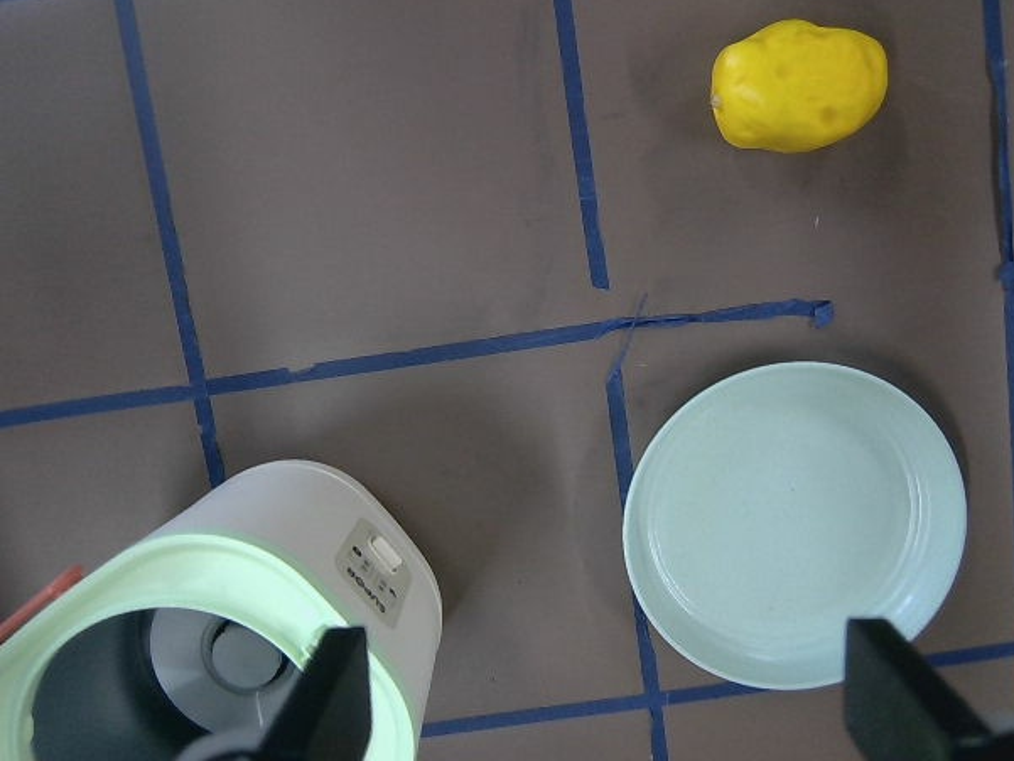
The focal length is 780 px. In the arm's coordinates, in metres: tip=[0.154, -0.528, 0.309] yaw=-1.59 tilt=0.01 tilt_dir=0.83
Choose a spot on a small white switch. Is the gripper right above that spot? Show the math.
Small white switch: at (380, 545)
Spot straight below the gripper: (570, 408)
Gap right in the picture ~ -0.101 m
Gap up in the picture ~ -0.058 m
Picture right, in the arm's axes = (cos(yaw), sin(yaw)) = (cos(-1.59), sin(-1.59)) = (-0.019, -1.000)
Picture up, in the arm's axes = (-sin(yaw), cos(yaw)) = (1.000, -0.019)
Move = gap right * picture right + gap up * picture up = -0.101 * (-0.019, -1.000) + (-0.058) * (1.000, -0.019) = (-0.056, 0.102) m
New position = tip + move = (0.154, -0.528) + (-0.056, 0.102) = (0.098, -0.426) m
Distance to move = sqrt((-0.056)**2 + 0.102**2) = 0.116 m
Lined up (within 0.02 m)? 0.116 >= 0.02, so no
